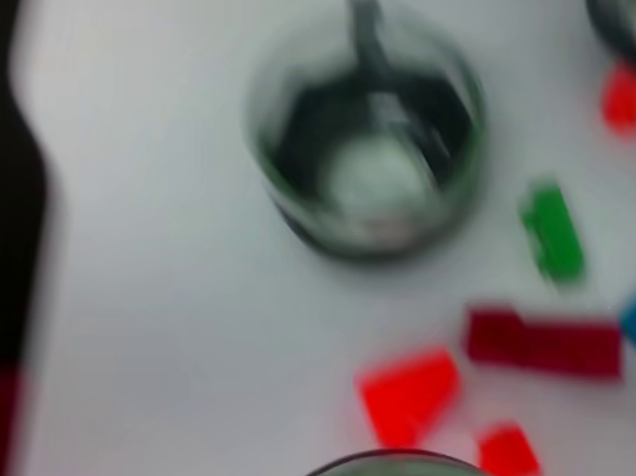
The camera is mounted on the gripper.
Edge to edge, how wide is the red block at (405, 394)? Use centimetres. The red block at (405, 394) is approximately 3 cm in width.
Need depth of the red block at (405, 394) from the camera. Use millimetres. From the viewpoint of this photo, the red block at (405, 394) is 279 mm away.
